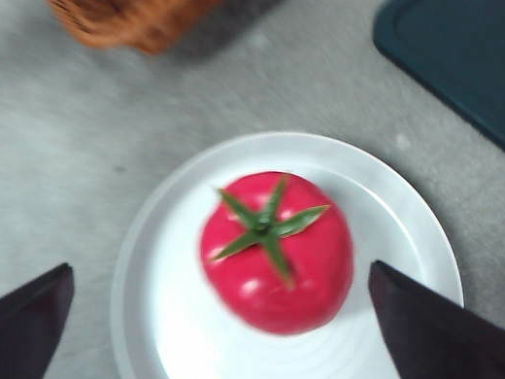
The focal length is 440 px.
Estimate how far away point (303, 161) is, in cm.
26.8
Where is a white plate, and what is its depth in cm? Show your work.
Position in the image: (185, 351)
Endpoints: (117, 268), (456, 268)
Size in the image = 456 - 117 = 339 px
Actual size ≈ 18.7 cm
Distance = focal length × actual size / size in the image = 440 × 18.7 / 339 = 24.3 cm
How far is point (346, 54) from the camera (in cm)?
29.4
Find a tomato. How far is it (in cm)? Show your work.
Position in the image: (277, 263)
Endpoints: (276, 172), (276, 333)
Size in the image = 333 - 172 = 161 px
Actual size ≈ 7.5 cm
Distance = focal length × actual size / size in the image = 440 × 7.5 / 161 = 20.5 cm
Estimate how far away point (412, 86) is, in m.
0.274
